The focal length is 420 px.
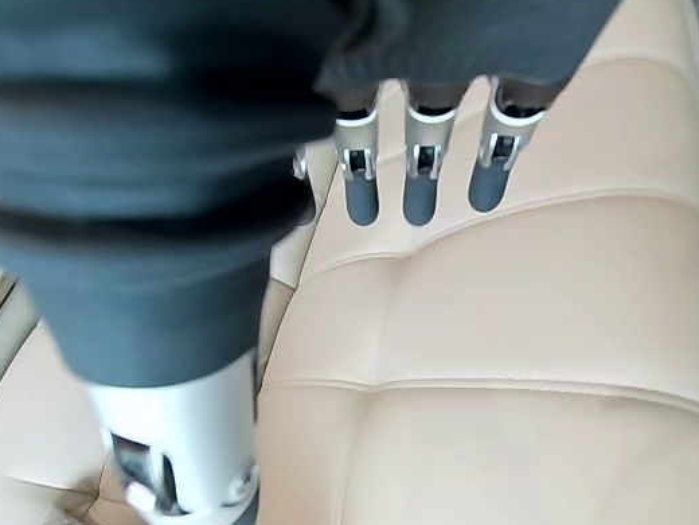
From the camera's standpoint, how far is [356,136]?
0.453 feet

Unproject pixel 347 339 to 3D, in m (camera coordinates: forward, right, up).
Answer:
(0.594, -0.003, -0.111)

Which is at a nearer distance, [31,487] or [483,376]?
[483,376]

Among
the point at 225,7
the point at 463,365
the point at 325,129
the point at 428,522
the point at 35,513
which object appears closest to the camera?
the point at 225,7

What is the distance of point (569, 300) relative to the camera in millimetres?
405

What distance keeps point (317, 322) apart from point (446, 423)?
297mm

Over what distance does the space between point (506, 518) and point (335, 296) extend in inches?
15.49

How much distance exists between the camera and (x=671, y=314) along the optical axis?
372 millimetres

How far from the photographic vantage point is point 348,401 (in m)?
0.53

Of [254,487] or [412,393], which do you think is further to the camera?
[412,393]

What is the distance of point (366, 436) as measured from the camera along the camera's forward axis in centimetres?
48.3

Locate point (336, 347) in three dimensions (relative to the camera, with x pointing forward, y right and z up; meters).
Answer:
(0.603, -0.019, -0.124)

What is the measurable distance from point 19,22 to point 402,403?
47.6 centimetres

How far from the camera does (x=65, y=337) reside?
0.06 m

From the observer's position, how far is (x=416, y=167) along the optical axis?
16.5 centimetres

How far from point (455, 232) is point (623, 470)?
30.7 centimetres

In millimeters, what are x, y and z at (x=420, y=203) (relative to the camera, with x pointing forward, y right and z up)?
(186, 30, 24)

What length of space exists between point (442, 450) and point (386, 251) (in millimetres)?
303

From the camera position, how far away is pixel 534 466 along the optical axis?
34.8 cm

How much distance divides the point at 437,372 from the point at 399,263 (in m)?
0.18

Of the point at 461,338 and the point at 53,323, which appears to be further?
the point at 461,338

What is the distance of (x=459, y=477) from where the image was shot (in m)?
0.38

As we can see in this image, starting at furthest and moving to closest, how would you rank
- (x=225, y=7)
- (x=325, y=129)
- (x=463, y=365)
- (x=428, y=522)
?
(x=463, y=365)
(x=428, y=522)
(x=325, y=129)
(x=225, y=7)
